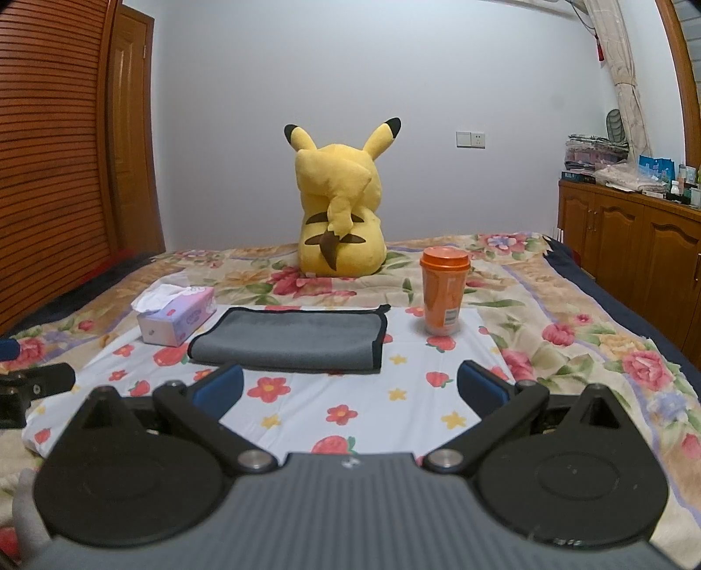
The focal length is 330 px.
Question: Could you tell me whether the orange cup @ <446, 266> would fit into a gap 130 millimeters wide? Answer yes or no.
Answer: Yes.

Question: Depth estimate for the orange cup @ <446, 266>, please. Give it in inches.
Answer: 18.8 inches.

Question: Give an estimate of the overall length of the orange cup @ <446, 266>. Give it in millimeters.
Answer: 146 millimeters.

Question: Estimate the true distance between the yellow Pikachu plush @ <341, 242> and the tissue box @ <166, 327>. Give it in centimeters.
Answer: 47.1 centimeters.

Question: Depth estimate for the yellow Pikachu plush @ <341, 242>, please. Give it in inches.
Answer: 32.0 inches.

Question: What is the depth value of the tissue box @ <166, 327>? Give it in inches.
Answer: 19.5 inches.

